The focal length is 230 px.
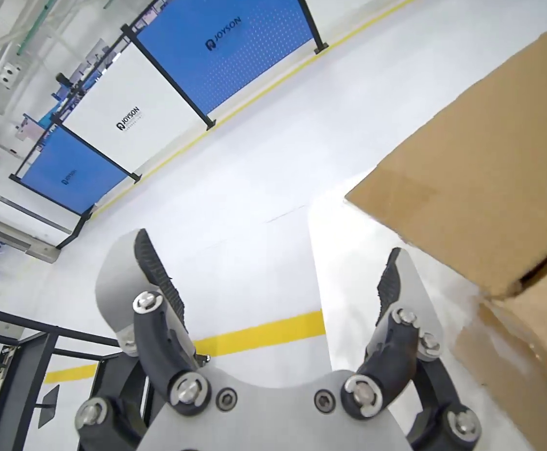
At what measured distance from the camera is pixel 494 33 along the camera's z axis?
1266 mm

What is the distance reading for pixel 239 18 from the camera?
2.08m

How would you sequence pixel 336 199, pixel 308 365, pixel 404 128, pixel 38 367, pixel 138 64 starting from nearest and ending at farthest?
pixel 336 199
pixel 38 367
pixel 308 365
pixel 404 128
pixel 138 64

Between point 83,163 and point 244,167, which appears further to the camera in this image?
point 83,163

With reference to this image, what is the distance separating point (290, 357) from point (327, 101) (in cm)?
171.5

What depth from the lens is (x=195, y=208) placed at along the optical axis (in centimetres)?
192.9

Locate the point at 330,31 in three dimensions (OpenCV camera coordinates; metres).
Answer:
(0.548, -1.861, 2.240)

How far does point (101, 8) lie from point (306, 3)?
201.81 inches

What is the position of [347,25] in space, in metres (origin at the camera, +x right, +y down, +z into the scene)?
(0.706, -1.904, 2.213)

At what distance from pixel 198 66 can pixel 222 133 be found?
665mm

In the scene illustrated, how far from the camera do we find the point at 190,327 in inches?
50.11

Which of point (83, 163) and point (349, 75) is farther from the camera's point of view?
point (83, 163)

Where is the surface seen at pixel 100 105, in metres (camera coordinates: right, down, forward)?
(-1.878, -1.310, 2.481)

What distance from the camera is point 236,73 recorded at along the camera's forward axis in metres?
2.42

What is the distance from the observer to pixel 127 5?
4516mm

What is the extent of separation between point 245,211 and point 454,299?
1413 mm

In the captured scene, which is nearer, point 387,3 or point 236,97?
point 387,3

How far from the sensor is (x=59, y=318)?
7.343 ft

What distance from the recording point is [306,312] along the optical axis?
985mm

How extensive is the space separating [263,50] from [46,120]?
18.601ft

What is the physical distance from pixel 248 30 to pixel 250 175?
148.7 centimetres

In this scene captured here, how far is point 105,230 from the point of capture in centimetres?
285.2

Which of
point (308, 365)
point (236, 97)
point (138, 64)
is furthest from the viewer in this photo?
point (236, 97)
